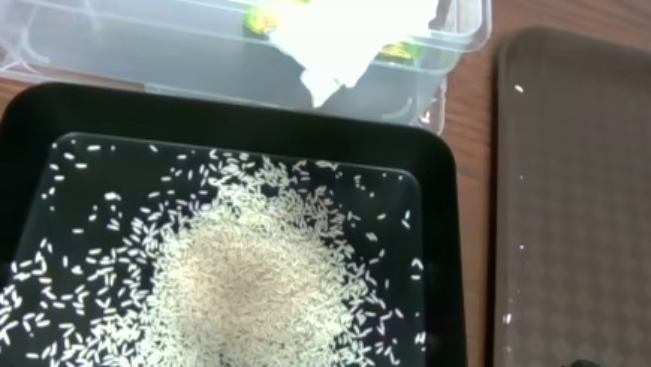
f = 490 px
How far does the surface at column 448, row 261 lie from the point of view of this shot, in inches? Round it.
12 in.

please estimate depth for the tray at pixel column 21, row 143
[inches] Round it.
12 in.

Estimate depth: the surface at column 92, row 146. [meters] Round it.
0.33 m.

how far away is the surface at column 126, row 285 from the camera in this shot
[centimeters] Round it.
29 cm.

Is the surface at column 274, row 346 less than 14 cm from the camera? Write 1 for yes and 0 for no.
0

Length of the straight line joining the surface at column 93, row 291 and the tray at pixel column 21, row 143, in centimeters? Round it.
10 cm.

